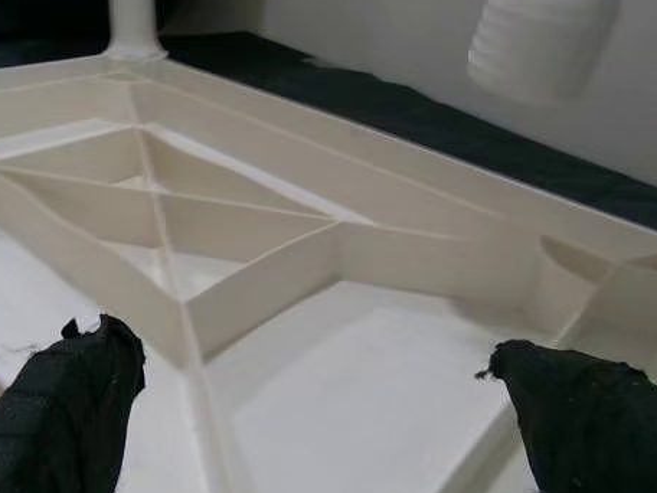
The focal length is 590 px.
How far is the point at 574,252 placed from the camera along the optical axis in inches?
11.90

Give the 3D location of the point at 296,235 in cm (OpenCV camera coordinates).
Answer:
(-1.7, -0.6, 30.8)

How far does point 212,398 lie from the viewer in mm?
223

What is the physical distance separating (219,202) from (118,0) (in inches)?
11.95

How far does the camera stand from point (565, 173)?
49.3 cm

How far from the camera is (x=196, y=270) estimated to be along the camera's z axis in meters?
0.301

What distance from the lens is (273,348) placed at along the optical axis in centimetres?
25.4

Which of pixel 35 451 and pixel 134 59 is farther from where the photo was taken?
pixel 134 59

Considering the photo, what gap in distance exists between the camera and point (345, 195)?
1.206 ft

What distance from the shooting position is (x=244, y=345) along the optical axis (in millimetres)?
252

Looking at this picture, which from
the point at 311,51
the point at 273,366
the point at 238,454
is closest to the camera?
the point at 238,454

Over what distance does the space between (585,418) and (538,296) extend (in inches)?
8.96

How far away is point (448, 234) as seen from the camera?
33.3cm

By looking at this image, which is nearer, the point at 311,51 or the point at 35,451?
the point at 35,451

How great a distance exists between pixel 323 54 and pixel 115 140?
16.88 inches

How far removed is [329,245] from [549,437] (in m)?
0.218

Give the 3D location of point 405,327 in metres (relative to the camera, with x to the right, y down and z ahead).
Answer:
(0.036, 0.039, 0.278)

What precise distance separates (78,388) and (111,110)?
0.424 meters

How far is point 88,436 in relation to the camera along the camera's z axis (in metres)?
0.076

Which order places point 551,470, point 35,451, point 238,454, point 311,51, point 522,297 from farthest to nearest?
point 311,51
point 522,297
point 238,454
point 551,470
point 35,451

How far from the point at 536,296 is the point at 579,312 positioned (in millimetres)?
35

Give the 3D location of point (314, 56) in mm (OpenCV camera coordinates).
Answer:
(-18, -231, 725)

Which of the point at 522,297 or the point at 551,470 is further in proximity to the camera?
the point at 522,297
